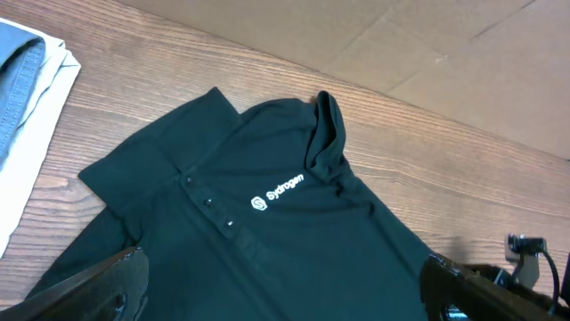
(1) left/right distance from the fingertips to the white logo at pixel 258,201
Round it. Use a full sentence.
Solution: Compared with the fingertips, the white logo at pixel 258,201 sits off to the side by 4 centimeters left.
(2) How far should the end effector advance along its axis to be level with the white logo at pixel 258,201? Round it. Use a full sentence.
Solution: For the fingertips to be even with the white logo at pixel 258,201, the arm must advance 27 centimeters.
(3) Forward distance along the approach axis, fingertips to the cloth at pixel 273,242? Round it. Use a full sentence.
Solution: The along-axis distance from the fingertips to the cloth at pixel 273,242 works out to 24 centimeters.
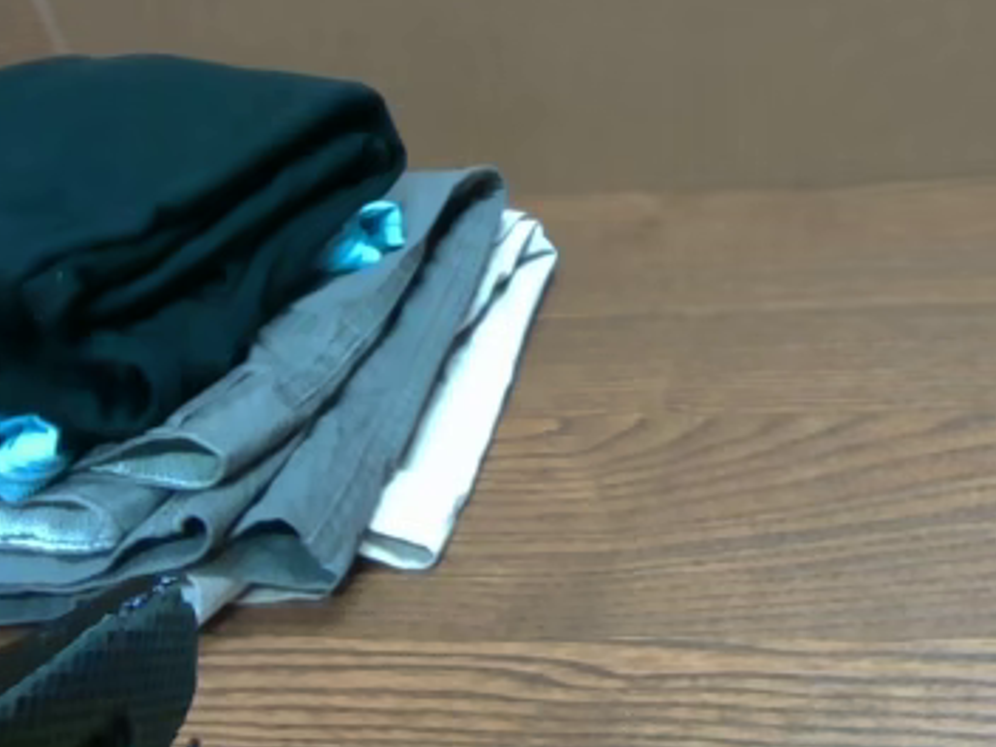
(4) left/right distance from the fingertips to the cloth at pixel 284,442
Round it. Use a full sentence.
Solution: Compared with the fingertips, the cloth at pixel 284,442 sits off to the side by 12 centimeters left.
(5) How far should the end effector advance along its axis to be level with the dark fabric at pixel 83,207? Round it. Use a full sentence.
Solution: For the fingertips to be even with the dark fabric at pixel 83,207, the arm must advance 23 centimeters.
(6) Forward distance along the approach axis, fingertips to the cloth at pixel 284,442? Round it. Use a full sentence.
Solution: The along-axis distance from the fingertips to the cloth at pixel 284,442 works out to 20 centimeters.
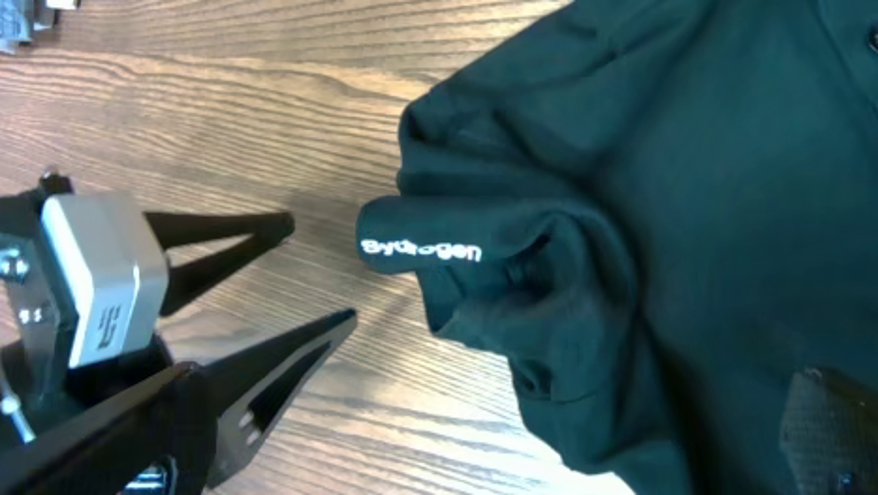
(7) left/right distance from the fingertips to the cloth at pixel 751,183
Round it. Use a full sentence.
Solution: Compared with the fingertips, the cloth at pixel 751,183 sits off to the side by 10 centimeters right.
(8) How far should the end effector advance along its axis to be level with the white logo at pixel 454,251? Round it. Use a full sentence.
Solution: For the fingertips to be even with the white logo at pixel 454,251, the arm must advance 15 centimeters.
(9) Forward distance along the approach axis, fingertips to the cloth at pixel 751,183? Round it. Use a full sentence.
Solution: The along-axis distance from the fingertips to the cloth at pixel 751,183 works out to 14 centimeters.
